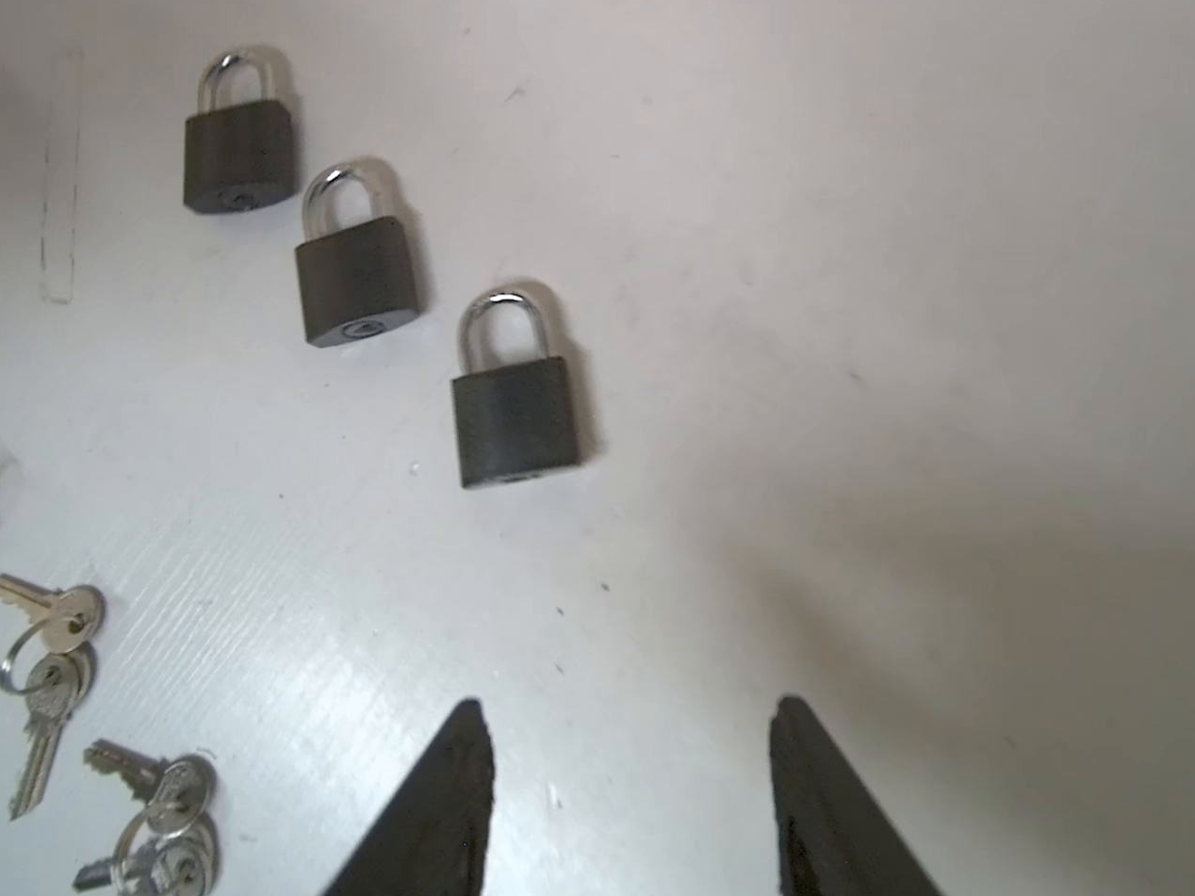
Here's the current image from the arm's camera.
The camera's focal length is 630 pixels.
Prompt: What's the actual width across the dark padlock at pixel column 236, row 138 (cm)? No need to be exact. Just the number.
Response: 3

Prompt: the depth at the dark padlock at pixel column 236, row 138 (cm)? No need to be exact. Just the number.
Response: 20

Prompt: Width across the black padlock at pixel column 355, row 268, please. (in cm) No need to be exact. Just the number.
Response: 3

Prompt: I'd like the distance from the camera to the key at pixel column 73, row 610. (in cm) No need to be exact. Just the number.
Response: 18

